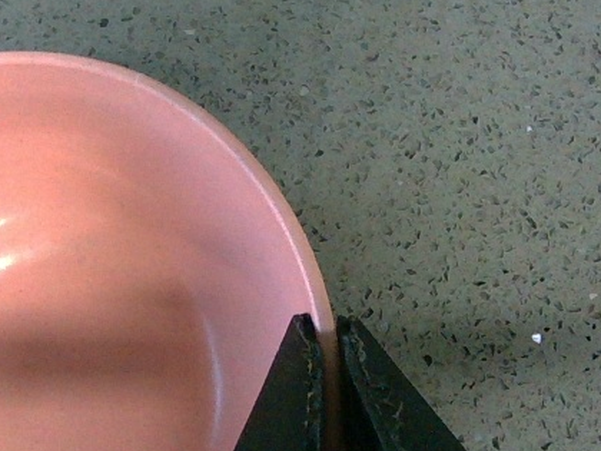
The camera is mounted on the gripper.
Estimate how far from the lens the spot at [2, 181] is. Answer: about 13.6 centimetres
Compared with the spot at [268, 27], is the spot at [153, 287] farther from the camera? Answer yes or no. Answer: no
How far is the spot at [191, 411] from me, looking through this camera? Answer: about 13.9 centimetres
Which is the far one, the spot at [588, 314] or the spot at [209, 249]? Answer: the spot at [588, 314]
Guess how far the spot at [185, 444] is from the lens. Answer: about 13.7 centimetres
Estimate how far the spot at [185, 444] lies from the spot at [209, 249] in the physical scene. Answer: about 4.7 centimetres
